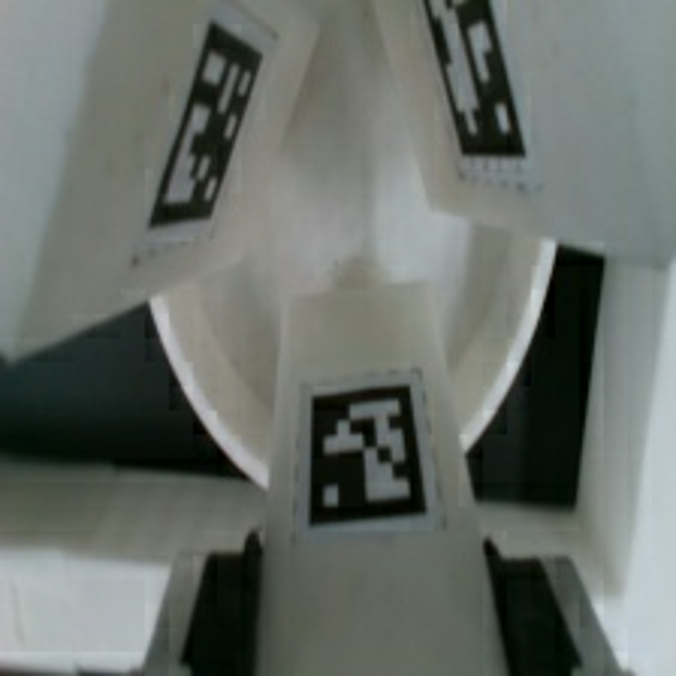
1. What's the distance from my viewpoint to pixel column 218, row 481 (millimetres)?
148 mm from the camera.
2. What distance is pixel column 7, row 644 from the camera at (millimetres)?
About 136 mm.
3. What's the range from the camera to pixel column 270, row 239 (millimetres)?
Roughly 140 mm from the viewpoint.
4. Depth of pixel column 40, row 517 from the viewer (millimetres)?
Close to 136 mm.
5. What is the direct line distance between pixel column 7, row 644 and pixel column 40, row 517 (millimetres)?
Around 23 mm.
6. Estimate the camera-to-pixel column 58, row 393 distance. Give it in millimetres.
155 mm, roughly.
